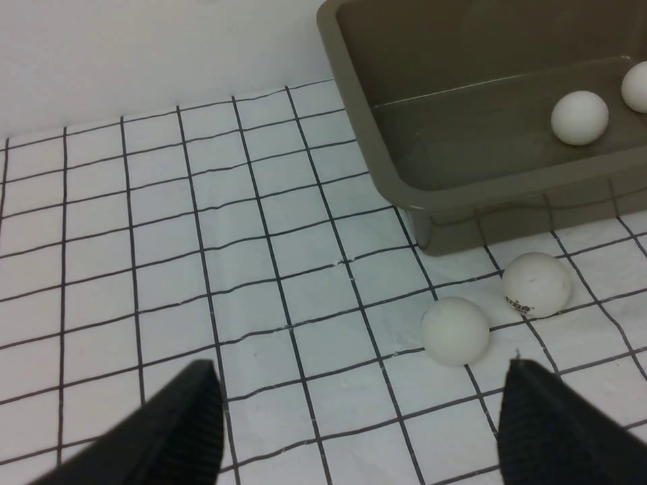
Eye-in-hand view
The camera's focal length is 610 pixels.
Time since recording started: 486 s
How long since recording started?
486 seconds.
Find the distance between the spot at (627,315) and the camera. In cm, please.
about 37.5 cm
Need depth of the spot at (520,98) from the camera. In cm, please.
about 51.2 cm
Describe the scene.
A dark olive-brown open container sits on a white surface marked with a grid of black lines. Two round white objects are inside it, and two more lie on the grid in front of it. Dark, blurry gripper fingers show at the bottom of the view.
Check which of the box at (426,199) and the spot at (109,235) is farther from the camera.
the spot at (109,235)
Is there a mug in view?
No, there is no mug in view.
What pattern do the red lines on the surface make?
The lines are black, and they form a grid.
